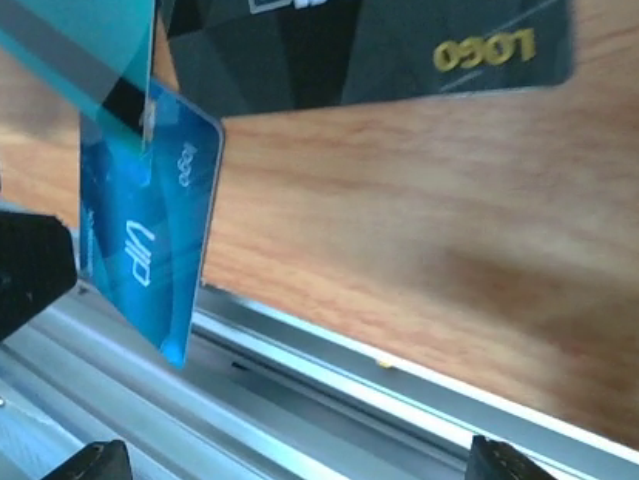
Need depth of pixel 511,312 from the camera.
10.4 centimeters.
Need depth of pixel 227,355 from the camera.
19.1 centimeters.
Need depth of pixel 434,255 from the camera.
11.0 centimeters.
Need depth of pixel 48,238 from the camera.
11.8 centimeters.
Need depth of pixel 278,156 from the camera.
12.5 centimeters.
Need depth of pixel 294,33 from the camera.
11.1 centimeters.
